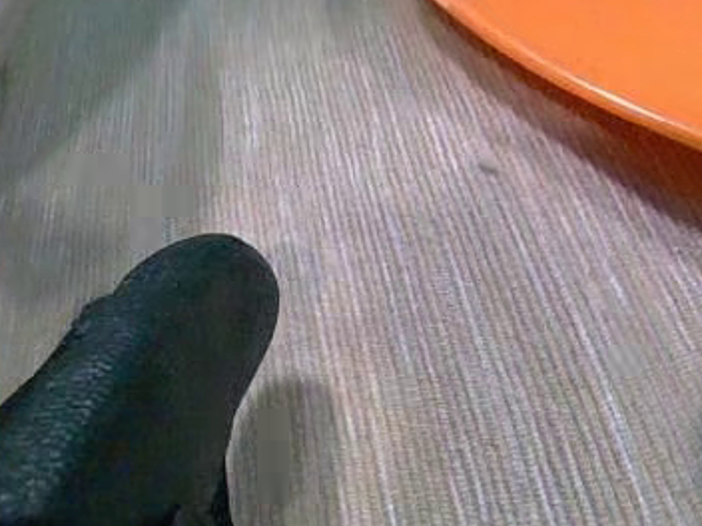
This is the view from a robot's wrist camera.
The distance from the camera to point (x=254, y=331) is 9.7 cm.
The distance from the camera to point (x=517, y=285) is 11.7 cm.
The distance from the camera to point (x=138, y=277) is 8.7 cm.
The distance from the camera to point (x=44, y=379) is 7.2 cm.
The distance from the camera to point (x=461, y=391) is 11.0 cm.
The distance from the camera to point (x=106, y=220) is 15.7 cm.
